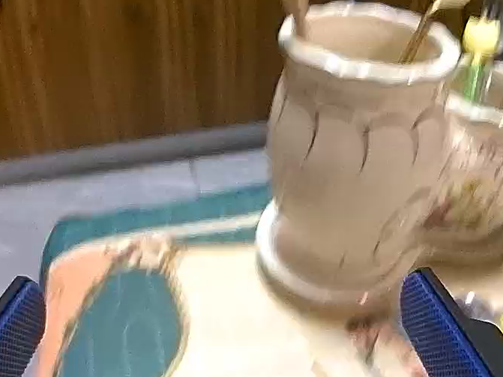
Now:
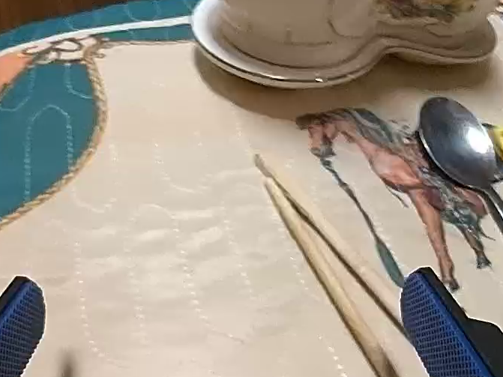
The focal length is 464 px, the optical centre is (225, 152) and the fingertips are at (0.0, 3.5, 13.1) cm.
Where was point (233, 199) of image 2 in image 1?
out of view
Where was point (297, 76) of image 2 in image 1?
[347, 296]
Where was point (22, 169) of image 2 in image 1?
[123, 374]
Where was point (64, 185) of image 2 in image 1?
out of view
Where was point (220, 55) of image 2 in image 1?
[283, 275]
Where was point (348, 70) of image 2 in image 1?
[389, 284]
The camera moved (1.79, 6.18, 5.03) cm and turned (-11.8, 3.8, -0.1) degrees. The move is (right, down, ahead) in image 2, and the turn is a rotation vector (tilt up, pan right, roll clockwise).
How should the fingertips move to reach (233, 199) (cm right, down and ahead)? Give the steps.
Match in image 1: out of view, so can't triangulate
Depth by eye ≈ 18.2 cm
Right of the camera = (x − centre x) × depth ÷ focal length = (233 − 225) × 18.2 ÷ 464 = 0.3 cm
Down from the camera = (y − centre y) × depth ÷ focal length = (199 − 152) × 18.2 ÷ 464 = 1.8 cm
Offset = (right, down, depth) − fingertips = (0.3, 1.8, 18.2) − (0.0, 3.5, 13.1) = (0.3, -1.7, 5.1) cm
Between the fingers? no
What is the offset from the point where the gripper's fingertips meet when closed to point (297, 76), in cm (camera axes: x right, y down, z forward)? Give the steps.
Match in image 1: (347, 296)
Lens distortion: too large to triangulate
Depth by eye ≈ 20.6 cm
Right of the camera = (x − centre x) × depth ÷ focal length = (297 − 225) × 20.6 ÷ 464 = 3.2 cm
Down from the camera = (y − centre y) × depth ÷ focal length = (76 − 152) × 20.6 ÷ 464 = -3.4 cm
Offset = (right, down, depth) − fingertips = (3.2, -3.4, 20.6) − (0.0, 3.5, 13.1) = (3.2, -6.9, 7.5) cm
Between the fingers? no
